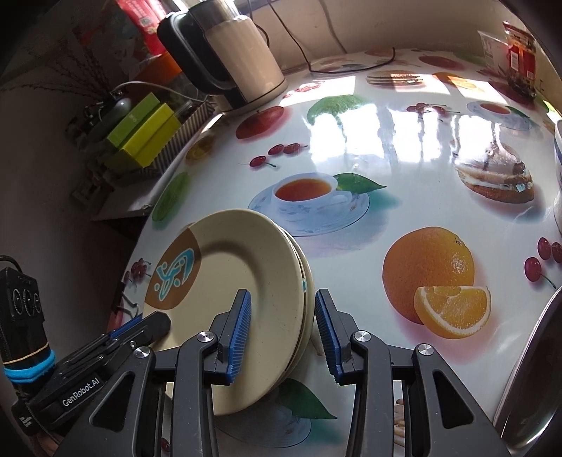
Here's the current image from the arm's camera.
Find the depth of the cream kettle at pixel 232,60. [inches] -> Roughly 9.9 in.
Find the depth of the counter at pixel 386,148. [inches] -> Roughly 6.6 in.
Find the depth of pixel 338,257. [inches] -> Roughly 5.6 in.
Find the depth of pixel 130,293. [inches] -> Roughly 9.2 in.
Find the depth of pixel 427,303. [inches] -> Roughly 4.0 in.
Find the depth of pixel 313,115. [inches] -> Roughly 9.5 in.
